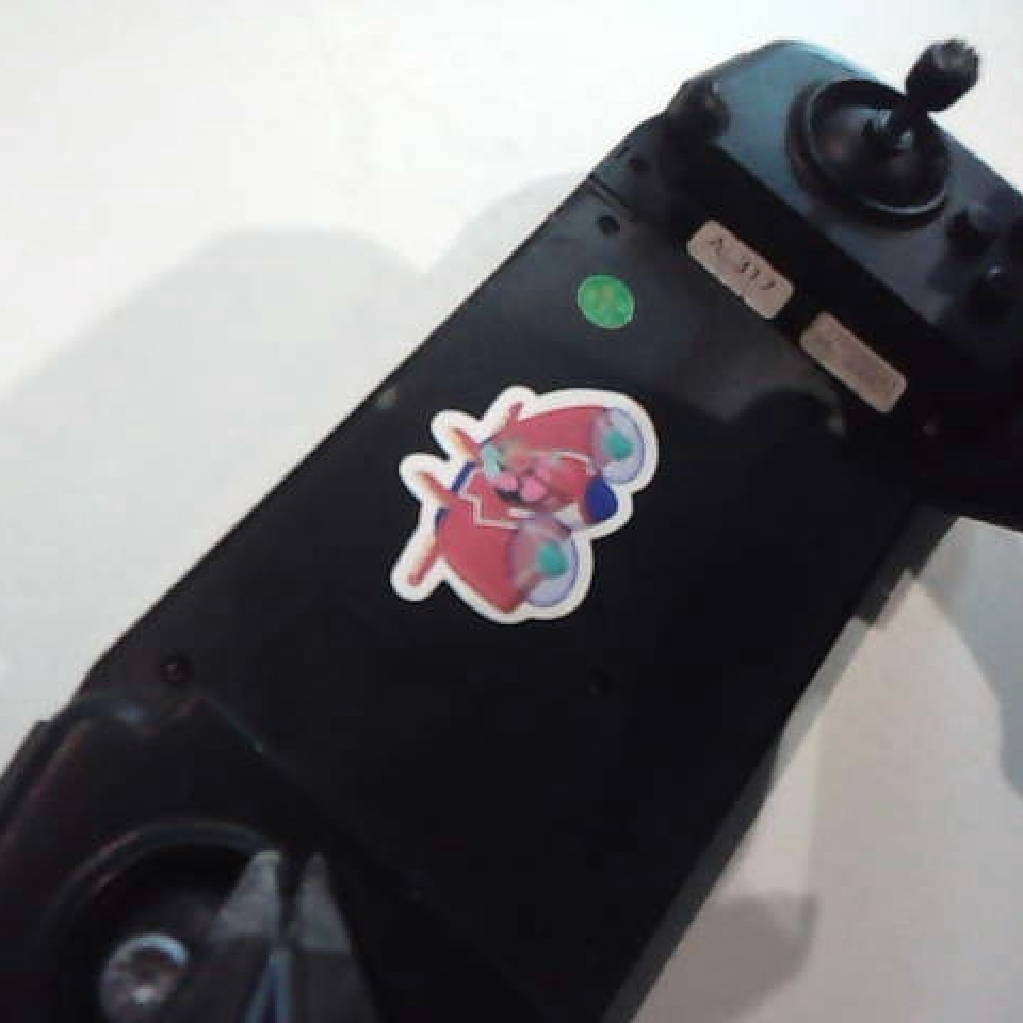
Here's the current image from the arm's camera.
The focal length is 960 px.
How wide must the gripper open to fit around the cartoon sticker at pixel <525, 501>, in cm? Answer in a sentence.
The cartoon sticker at pixel <525, 501> has a width of 3.5 cm.
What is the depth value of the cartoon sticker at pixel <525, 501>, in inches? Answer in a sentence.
The cartoon sticker at pixel <525, 501> lies at roughly 5.8 in from the camera.
